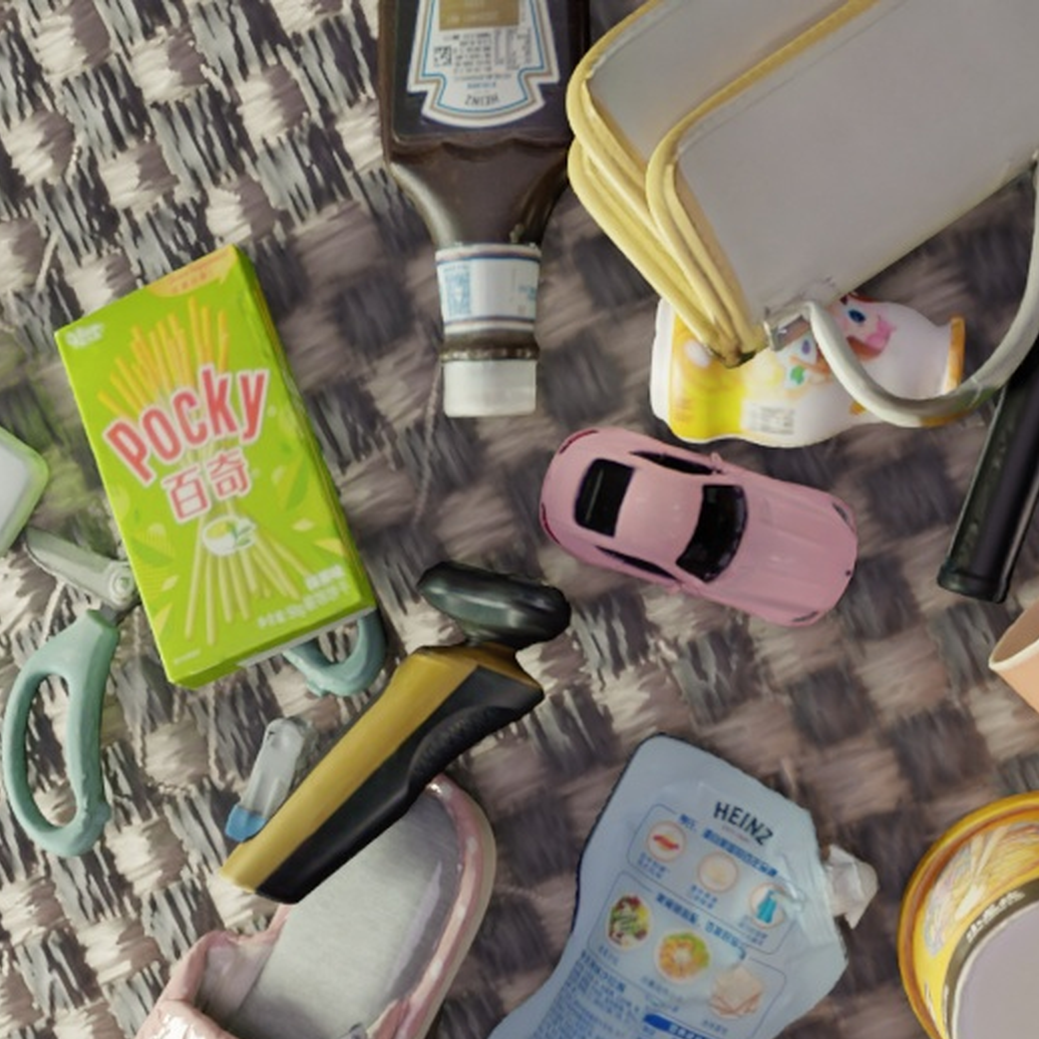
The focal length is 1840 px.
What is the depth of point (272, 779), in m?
0.747
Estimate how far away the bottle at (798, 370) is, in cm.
66.9
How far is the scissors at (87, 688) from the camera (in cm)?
75.0
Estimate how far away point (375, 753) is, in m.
0.673
